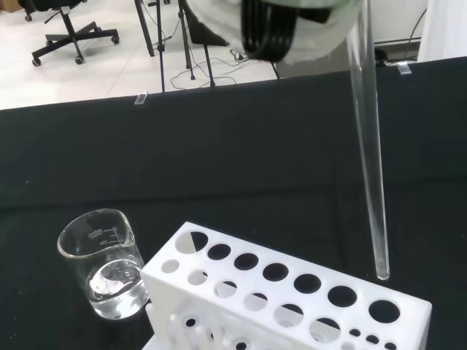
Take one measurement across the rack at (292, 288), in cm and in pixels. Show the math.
Actual size ≈ 20.3 cm
Edges: (145, 285), (381, 285)
Apparent size = 381 - 145 = 236 px
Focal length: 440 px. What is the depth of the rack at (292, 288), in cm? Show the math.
Depth = focal length · actual size / apparent size = 440 · 20.3 / 236 = 37.8 cm
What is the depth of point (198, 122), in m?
0.78
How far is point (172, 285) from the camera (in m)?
0.38
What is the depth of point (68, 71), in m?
3.21
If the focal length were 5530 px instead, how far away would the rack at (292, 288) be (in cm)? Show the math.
Depth = focal length · actual size / apparent size = 5530 · 20.3 / 236 = 475.7 cm
